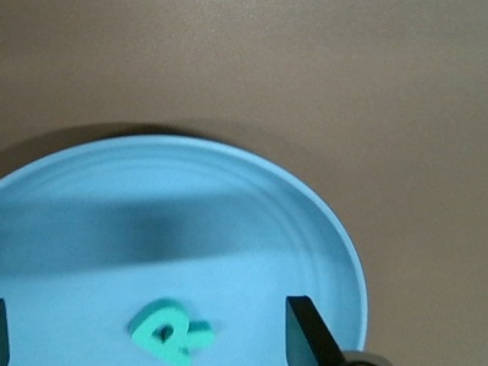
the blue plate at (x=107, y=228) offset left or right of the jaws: Left 0.019 metres.
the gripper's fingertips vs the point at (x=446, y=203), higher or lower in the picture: Lower.
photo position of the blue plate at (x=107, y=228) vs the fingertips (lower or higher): Higher.
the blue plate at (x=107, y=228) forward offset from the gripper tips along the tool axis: 0.037 metres.
